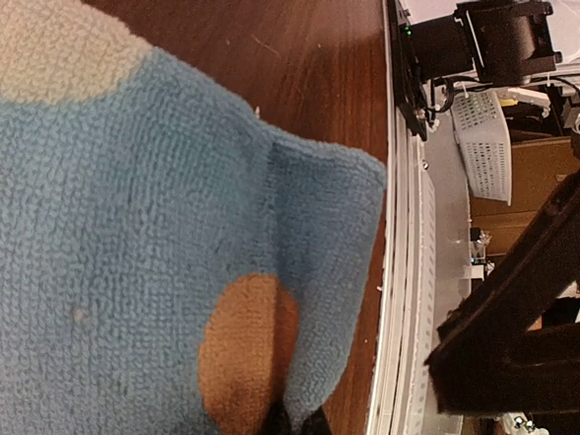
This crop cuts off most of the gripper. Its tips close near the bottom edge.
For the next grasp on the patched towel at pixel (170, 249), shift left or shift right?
Left.
